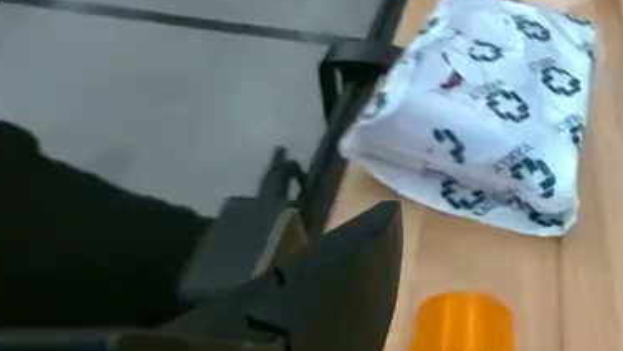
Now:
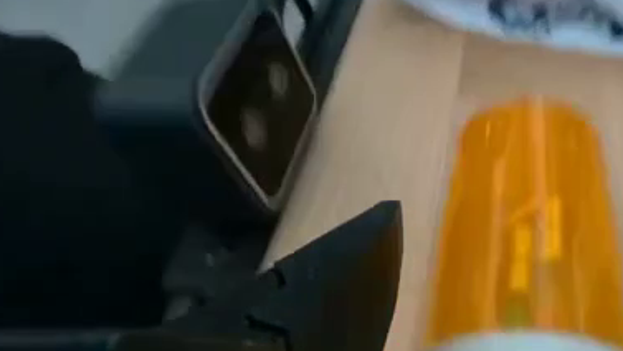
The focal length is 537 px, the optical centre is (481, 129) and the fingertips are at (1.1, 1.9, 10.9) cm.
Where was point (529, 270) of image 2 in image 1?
out of view
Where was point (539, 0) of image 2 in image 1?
[479, 189]
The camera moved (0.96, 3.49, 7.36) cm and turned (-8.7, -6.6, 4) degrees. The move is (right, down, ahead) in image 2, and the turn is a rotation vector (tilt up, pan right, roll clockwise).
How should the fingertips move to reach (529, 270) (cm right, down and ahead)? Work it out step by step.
Same point in image 1: out of view, so can't triangulate
Depth ≈ 9.9 cm
Right of the camera = (x - centre x) · depth / focal length = (529 - 481) · 9.9 / 537 = 0.9 cm
Down from the camera = (y - centre y) · depth / focal length = (270 - 129) · 9.9 / 537 = 2.6 cm
From the fingertips = (right, down, depth) - fingertips = (0.9, 2.6, 9.9) - (1.1, 1.9, 10.9) = (-0.2, 0.7, -1.0) cm
Between the fingers? yes
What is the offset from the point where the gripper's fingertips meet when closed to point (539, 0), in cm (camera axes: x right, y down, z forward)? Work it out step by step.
Same point in image 1: (479, 189)
Lens distortion: small
With the camera's turn undone = (479, 189) rotated by (8.7, 6.6, -4) degrees = (542, 105)
Parallax in y = 105 - 0 = 105 px
Pixels from centre = 105 - 129 = -24 px
Depth = (focal length · move down - pixels from centre · move ahead) / parallax = (537 · 3.49 - (-24) · 7.36) / 105 = (1874.13 - (-176.64)) / 105 = 2050.77 / 105 = 19.5 cm
Right of the camera = (x - centre x) · depth / focal length = (539 - 481) · 19.5 / 537 = 2.1 cm
Down from the camera = (y - centre y) · depth / focal length = (0 - 129) · 19.5 / 537 = -4.7 cm
From the fingertips = (right, down, depth) - fingertips = (2.1, -4.7, 19.5) - (1.1, 1.9, 10.9) = (1.0, -6.6, 8.6) cm
Between the fingers? no
